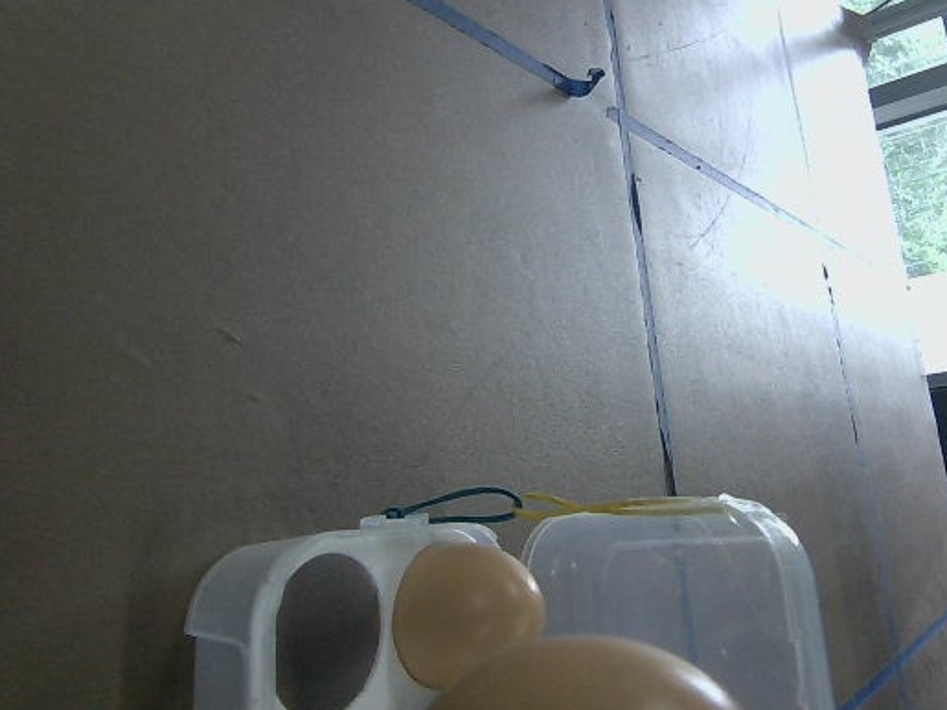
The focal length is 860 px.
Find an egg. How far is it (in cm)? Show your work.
Position in the image: (467, 598)
Opposite edges: (393, 641), (525, 568)
Apparent size = √((525 - 393)² + (641 - 568)²) = 151 px
Physical size ≈ 4.4 cm
Distance = focal length · physical size / apparent size = 860 · 4.4 / 151 = 25.1 cm
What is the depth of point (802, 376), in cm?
72.2
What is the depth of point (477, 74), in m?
0.412
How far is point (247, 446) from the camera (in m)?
0.262
